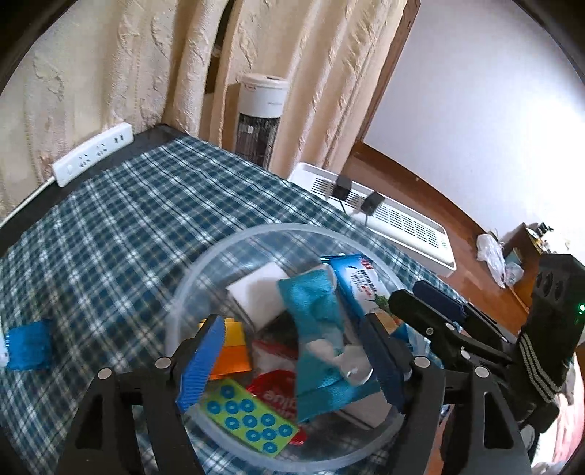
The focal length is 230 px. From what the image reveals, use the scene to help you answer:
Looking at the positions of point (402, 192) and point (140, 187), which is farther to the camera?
point (402, 192)

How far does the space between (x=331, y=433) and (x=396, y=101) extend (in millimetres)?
2538

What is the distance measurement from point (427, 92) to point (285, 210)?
7.735ft

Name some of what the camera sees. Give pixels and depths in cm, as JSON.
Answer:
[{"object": "table", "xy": [110, 227], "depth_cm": 20.7}, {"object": "cracker packet", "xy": [360, 289], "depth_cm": 18.1}, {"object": "pouch", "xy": [318, 329], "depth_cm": 15.1}, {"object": "bowl", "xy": [190, 278], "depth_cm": 16.7}]

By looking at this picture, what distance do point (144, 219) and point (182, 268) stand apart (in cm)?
9.4

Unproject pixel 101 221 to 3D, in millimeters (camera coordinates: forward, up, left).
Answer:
(206, 44, 245)

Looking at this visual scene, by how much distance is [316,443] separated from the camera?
135 millimetres

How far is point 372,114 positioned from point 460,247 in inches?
64.21

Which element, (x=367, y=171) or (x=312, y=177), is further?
(x=367, y=171)

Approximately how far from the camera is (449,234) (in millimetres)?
1886

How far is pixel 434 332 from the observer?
11.3 centimetres

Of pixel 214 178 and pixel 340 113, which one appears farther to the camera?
pixel 340 113

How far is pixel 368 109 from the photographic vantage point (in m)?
1.795

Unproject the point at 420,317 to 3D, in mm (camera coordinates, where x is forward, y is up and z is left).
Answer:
(125, -39, -81)

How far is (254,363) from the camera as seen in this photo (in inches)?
5.81

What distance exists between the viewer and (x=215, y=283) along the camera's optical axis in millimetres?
190

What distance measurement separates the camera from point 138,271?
0.614 ft

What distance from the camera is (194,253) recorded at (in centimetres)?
21.8
